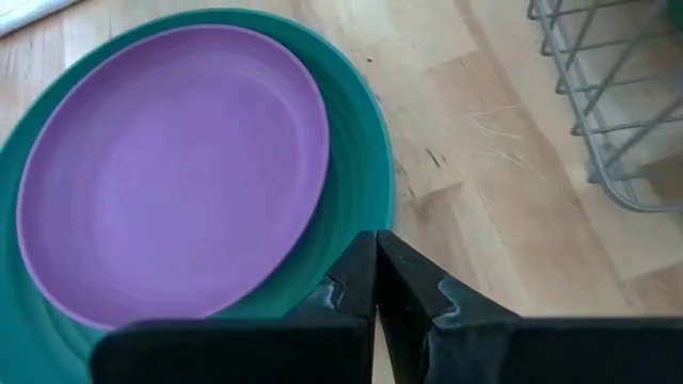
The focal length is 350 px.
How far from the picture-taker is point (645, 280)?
181mm

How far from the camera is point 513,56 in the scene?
234 mm

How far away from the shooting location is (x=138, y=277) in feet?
0.681

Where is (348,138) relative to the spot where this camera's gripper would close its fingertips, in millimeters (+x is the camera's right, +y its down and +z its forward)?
(-6, -52, 93)

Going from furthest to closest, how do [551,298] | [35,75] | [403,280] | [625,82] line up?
[35,75] → [625,82] → [551,298] → [403,280]

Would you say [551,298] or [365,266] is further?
[551,298]

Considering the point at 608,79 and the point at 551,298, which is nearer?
the point at 551,298

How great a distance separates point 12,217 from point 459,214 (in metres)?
0.283

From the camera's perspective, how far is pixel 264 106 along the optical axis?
0.231 metres

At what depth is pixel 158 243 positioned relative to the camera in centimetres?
21.6

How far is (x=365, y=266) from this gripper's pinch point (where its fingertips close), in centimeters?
3.0

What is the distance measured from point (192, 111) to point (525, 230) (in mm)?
229

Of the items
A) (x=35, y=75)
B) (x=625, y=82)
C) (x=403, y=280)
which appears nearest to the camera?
(x=403, y=280)

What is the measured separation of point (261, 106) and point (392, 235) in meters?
0.163

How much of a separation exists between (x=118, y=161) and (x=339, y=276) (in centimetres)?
22.8

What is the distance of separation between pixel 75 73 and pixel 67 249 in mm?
126

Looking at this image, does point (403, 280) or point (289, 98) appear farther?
point (289, 98)

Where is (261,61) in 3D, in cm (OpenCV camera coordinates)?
(-5.4, -9.2, 23.6)

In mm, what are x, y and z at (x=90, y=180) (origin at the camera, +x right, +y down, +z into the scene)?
(-169, -10, 231)

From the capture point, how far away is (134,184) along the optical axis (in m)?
0.232

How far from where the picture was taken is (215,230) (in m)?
0.213

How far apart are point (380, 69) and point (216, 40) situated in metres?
0.119

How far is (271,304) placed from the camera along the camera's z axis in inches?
7.48

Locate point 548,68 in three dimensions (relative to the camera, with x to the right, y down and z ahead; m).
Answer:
(0.137, -0.084, 0.227)

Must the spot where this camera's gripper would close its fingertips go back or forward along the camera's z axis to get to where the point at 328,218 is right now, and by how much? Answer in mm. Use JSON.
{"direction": "forward", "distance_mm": 87}

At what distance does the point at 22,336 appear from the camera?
0.199 m

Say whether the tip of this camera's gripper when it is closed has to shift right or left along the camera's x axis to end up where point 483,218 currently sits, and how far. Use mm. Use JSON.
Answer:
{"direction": "right", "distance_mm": 74}
